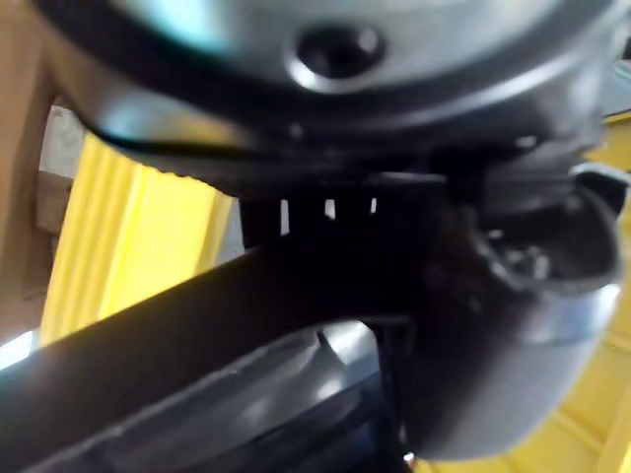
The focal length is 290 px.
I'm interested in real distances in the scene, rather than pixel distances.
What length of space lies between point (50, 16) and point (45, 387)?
2.75 inches

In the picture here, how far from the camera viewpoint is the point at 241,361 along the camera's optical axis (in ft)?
0.210

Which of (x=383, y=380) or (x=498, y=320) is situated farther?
(x=383, y=380)

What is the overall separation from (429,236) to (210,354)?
0.053 metres

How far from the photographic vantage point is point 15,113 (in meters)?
0.393

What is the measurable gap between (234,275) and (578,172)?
83mm

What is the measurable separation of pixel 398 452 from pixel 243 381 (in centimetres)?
5.1

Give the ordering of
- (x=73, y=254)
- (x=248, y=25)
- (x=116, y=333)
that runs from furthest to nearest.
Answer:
(x=73, y=254) → (x=116, y=333) → (x=248, y=25)

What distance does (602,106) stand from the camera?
50 mm

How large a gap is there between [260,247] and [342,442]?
2.59 inches

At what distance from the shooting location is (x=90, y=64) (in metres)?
0.045

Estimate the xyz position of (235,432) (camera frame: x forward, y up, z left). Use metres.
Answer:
(0.084, -0.050, 0.027)

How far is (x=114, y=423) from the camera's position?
60mm

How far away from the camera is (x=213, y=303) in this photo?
0.229 ft

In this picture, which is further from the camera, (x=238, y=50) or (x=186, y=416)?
(x=186, y=416)

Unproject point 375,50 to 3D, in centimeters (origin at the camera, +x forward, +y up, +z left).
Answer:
(4.7, 3.3, -0.7)

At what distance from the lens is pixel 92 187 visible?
0.229 meters

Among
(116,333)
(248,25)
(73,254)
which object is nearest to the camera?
(248,25)

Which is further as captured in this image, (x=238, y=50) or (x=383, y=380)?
(x=383, y=380)

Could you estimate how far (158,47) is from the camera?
0.045 m

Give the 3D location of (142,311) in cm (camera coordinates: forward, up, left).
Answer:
(7.1, -1.3, 4.5)

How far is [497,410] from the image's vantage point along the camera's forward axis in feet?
0.192
